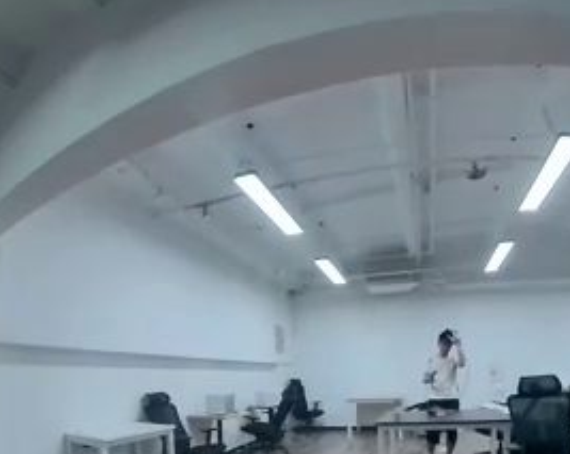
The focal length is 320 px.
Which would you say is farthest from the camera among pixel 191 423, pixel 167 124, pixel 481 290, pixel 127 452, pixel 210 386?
pixel 481 290

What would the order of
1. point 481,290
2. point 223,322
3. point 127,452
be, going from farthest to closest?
point 481,290
point 223,322
point 127,452

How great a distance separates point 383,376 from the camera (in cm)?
500.7

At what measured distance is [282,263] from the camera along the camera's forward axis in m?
5.654

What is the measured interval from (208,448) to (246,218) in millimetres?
2767

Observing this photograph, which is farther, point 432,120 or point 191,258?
point 191,258

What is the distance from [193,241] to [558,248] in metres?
5.948

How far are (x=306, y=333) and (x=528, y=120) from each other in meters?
4.890

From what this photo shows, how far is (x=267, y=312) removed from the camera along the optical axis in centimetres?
550.9

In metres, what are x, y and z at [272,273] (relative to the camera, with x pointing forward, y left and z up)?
(5.677, 0.232, -0.796)

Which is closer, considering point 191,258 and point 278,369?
point 191,258

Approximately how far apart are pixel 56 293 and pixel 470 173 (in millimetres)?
3473

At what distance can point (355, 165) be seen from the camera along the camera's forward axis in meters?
3.509

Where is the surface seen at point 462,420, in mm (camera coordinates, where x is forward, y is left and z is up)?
(1981, -1415, -1490)

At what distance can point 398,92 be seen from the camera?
257.4 centimetres

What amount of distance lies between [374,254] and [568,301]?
11.941 feet

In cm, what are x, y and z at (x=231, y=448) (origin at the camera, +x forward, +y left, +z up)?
(379.8, 88.7, -298.6)

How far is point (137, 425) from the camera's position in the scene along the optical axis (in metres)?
2.505

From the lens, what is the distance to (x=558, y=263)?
453.0cm

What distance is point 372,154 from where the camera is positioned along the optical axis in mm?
3357

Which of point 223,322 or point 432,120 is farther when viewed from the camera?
point 223,322

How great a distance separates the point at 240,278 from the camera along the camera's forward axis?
4.985 meters

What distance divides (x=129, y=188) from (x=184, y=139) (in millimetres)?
787
